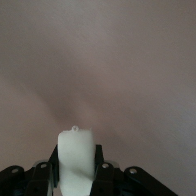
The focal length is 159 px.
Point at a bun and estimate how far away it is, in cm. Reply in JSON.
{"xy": [76, 157], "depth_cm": 13.1}
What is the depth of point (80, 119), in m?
0.24
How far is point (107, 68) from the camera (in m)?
0.22
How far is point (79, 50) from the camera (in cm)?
22.0
